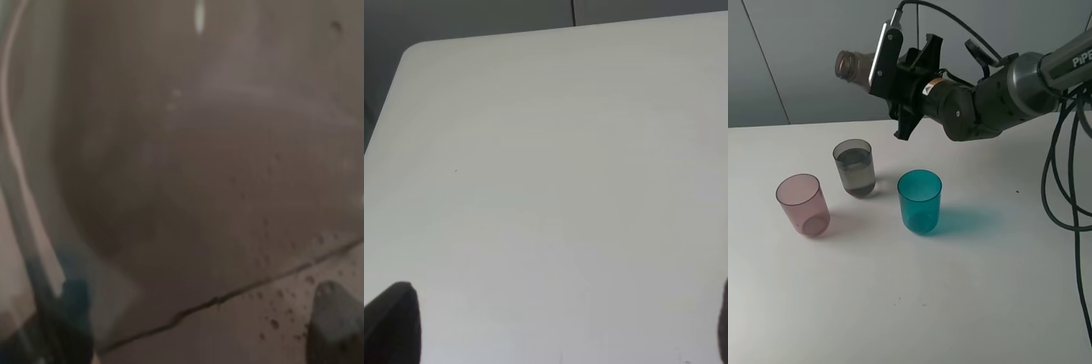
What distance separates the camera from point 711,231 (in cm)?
38.7

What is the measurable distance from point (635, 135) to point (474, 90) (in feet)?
0.857

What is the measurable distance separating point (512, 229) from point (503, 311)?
0.088 meters

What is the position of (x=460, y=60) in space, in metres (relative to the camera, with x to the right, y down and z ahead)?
(-0.145, -0.208, 0.632)

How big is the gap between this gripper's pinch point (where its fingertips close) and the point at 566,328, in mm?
252

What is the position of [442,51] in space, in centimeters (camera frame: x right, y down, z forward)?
(-18.3, -23.2, 65.7)

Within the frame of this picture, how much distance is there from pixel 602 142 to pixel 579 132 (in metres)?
0.035

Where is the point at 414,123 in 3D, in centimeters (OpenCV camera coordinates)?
(-19.3, -8.5, 54.9)

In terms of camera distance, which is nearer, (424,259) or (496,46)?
(424,259)

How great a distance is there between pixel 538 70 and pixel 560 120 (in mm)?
122

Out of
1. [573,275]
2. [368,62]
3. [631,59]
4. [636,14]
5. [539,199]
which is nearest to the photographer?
[573,275]

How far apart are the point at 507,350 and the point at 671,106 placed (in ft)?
1.176

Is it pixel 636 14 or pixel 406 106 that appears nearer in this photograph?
pixel 406 106

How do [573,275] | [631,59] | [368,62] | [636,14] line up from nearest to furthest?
[573,275] < [631,59] < [636,14] < [368,62]

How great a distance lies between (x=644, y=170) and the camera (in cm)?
44.2

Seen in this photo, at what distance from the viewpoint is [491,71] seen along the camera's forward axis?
600 mm

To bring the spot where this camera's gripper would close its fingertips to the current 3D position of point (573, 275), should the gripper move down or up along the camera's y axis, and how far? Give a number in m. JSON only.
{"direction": "down", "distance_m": 0.058}

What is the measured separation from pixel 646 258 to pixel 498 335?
16.0 centimetres

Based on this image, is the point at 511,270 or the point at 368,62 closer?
the point at 511,270

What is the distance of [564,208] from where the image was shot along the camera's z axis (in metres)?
0.425

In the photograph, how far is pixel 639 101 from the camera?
51.3cm

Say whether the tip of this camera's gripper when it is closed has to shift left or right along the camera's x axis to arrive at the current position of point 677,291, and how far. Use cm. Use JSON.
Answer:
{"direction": "right", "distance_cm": 11.7}

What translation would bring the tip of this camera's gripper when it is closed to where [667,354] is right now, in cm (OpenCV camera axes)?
(9.7, 11.2, 21.0)

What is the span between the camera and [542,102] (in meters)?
0.538

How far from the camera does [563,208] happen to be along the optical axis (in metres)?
0.426

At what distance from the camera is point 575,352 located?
0.338 meters

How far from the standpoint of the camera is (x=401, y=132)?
54.1 centimetres
